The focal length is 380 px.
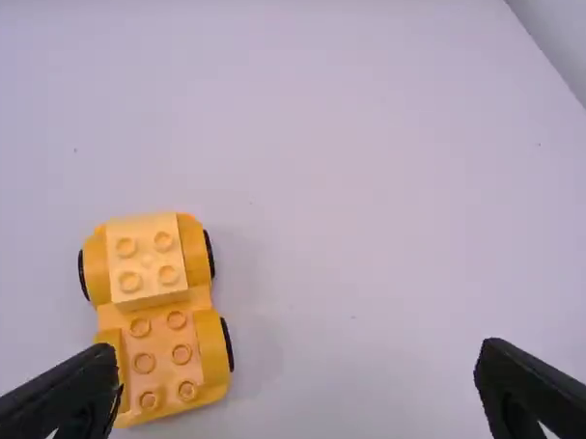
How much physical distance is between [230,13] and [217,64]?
5.9cm

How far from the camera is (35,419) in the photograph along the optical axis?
0.066m

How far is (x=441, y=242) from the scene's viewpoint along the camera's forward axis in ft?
0.834

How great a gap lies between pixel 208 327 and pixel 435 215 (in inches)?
6.85

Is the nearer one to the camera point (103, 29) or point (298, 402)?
point (298, 402)

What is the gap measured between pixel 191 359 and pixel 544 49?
47.4 cm

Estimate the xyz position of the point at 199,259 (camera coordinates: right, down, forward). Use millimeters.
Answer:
(-45, 19, 182)

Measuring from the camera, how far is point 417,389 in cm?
20.7

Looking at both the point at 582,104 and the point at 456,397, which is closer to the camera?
the point at 456,397

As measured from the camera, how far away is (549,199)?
0.973 feet

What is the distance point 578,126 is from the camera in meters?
0.349

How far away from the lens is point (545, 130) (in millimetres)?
334

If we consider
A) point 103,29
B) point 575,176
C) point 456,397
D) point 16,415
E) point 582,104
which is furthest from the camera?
point 582,104

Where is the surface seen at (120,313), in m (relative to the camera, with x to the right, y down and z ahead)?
(-0.078, 0.043, 0.171)

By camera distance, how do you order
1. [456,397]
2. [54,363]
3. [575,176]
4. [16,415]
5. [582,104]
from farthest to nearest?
[582,104] → [575,176] → [456,397] → [54,363] → [16,415]

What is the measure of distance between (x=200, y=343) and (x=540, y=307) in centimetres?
22.3

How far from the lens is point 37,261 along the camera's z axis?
194 mm

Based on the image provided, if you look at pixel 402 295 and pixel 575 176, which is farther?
pixel 575 176

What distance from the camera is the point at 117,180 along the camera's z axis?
223 millimetres

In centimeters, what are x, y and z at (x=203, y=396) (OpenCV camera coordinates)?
(-4.0, 7.8, 16.5)

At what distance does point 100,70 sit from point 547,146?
0.360 m

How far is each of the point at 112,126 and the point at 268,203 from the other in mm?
109

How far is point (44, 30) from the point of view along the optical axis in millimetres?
260
